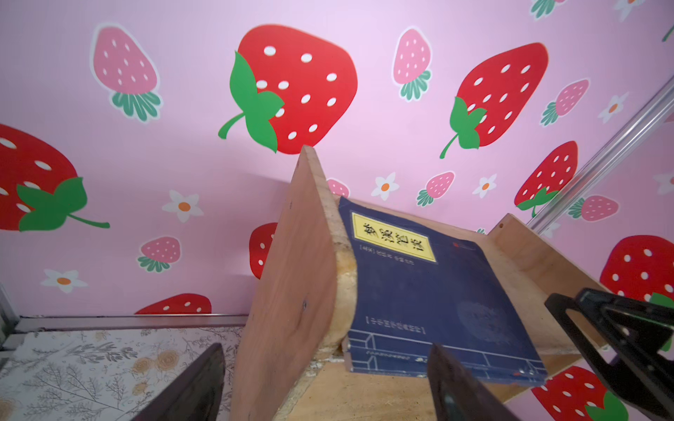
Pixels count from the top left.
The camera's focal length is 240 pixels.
For the navy book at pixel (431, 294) to come in line with the fixed gripper, does it have to move right? Return JSON. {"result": false}
Should the gripper translate right or left in the image frame to increase separation from the yellow label? Return JSON. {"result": "left"}
